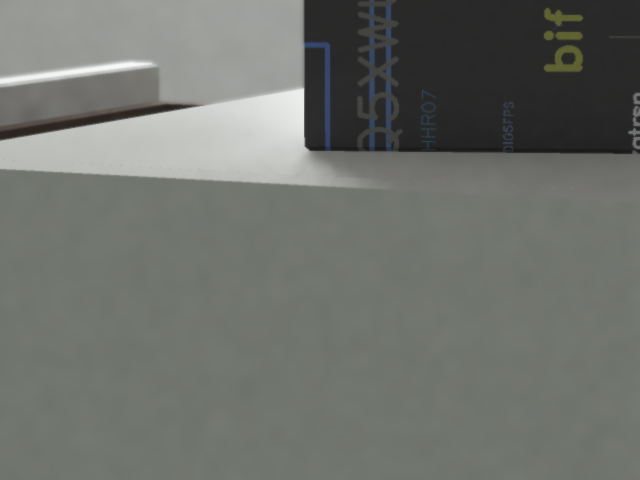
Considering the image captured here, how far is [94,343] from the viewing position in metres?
0.32

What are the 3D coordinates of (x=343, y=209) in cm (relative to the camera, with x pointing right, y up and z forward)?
(0.3, 0.4, 30.2)

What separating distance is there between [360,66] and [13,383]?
7.4 centimetres

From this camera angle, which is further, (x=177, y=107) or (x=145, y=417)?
(x=177, y=107)

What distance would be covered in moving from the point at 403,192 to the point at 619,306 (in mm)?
33

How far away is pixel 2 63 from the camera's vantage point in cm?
327.9

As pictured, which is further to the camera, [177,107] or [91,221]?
[177,107]

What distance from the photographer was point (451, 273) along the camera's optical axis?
0.972ft

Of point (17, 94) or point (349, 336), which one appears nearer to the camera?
point (349, 336)

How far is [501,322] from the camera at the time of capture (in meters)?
0.29

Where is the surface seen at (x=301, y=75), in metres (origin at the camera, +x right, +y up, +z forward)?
(-0.027, 0.238, 3.191)

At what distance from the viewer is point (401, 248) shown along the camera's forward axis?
299mm

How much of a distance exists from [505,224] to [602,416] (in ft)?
0.09

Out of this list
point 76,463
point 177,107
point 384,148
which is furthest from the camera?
point 177,107

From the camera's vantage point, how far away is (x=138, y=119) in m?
0.41

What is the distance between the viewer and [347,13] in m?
0.35

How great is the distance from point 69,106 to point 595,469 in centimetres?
42.1

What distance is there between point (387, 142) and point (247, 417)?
5.8 centimetres

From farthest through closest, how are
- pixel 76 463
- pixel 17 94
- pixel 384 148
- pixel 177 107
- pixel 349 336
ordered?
pixel 177 107, pixel 17 94, pixel 384 148, pixel 76 463, pixel 349 336

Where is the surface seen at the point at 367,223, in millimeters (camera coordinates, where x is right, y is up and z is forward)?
(6, 2, 300)

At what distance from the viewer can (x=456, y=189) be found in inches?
11.74

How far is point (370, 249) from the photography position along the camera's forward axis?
0.987 feet

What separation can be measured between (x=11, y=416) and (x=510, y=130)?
0.292 feet
